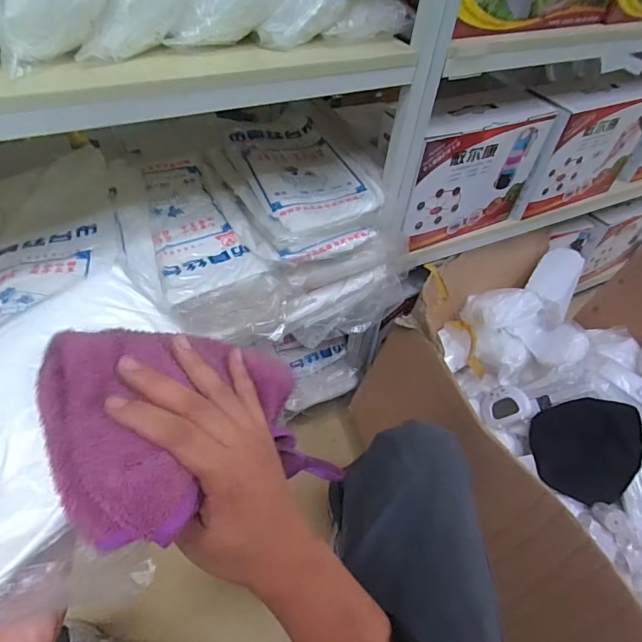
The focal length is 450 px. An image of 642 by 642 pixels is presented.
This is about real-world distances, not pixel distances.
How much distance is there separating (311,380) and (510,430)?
1.598 feet

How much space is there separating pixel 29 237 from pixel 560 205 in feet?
3.646

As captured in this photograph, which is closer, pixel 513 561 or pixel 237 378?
pixel 237 378

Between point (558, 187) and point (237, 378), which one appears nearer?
point (237, 378)

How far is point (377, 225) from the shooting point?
77.9 cm

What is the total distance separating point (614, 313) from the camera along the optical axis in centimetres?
124.0

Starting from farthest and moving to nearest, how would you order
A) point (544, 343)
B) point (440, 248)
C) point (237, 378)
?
point (544, 343), point (440, 248), point (237, 378)

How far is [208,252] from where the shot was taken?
0.728 metres

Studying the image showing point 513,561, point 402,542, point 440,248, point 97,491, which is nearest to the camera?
point 97,491

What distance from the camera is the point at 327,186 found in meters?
0.816

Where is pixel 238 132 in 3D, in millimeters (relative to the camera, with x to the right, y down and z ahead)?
(-161, -368, 880)

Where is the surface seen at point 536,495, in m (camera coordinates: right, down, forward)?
(0.318, 0.258, 0.663)

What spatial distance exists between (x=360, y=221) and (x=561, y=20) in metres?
0.448

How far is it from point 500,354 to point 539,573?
535 mm

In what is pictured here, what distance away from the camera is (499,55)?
672 mm

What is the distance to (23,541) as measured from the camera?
241mm

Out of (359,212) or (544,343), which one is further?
(544,343)

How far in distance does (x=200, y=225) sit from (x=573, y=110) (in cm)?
72.7

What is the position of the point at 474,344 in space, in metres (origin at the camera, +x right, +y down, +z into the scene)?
(0.383, 0.058, 1.122)

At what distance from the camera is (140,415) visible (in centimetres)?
26.4

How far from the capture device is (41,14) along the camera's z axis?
1.484 ft

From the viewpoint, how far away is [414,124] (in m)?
0.697

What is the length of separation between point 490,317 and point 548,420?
0.271 metres
